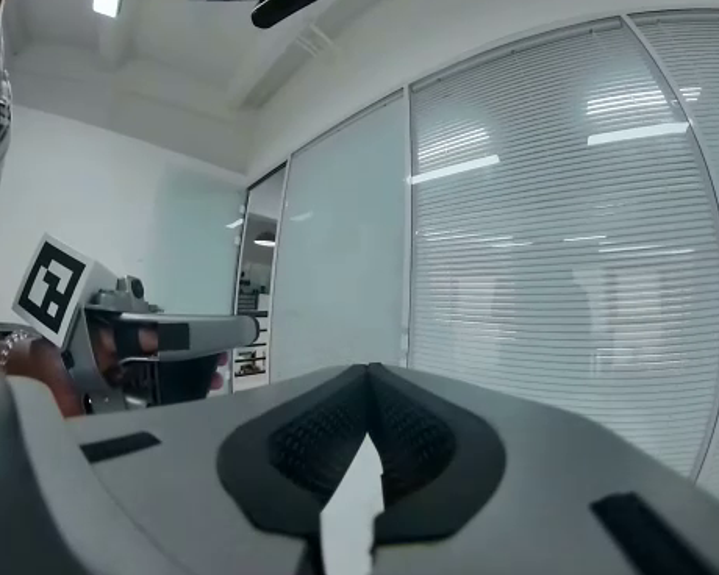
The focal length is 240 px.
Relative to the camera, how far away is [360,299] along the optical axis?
1.077m

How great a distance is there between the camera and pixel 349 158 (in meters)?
1.161

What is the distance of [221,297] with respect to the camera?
7.005 ft

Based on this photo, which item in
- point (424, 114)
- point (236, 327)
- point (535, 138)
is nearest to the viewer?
point (236, 327)

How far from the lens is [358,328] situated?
107.9 centimetres

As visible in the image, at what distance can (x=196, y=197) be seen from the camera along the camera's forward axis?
6.159 feet

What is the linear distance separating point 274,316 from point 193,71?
8.779 ft

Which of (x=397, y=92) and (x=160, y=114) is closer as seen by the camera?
(x=397, y=92)

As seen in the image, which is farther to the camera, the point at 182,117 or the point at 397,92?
the point at 182,117

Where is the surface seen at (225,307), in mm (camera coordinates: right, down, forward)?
(-1313, 221, 2174)

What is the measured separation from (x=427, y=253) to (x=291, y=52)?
7.475ft

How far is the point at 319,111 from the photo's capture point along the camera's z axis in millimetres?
1377

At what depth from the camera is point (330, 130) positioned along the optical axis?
1.276m

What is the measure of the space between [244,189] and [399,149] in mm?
1884

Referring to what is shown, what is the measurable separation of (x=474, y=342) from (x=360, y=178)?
90.2cm

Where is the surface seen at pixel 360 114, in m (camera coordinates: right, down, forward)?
(0.002, -0.973, 1.118)

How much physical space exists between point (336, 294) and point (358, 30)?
1.962 metres

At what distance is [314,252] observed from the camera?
131.4cm

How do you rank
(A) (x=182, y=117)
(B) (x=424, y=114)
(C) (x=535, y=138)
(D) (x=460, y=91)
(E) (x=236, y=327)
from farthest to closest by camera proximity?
(A) (x=182, y=117), (B) (x=424, y=114), (D) (x=460, y=91), (C) (x=535, y=138), (E) (x=236, y=327)

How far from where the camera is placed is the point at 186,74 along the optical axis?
61.00 inches

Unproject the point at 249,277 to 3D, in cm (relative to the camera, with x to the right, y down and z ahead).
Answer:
(-106.8, -7.9, 217.7)

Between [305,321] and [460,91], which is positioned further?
[305,321]

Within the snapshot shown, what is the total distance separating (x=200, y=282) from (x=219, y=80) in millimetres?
2157
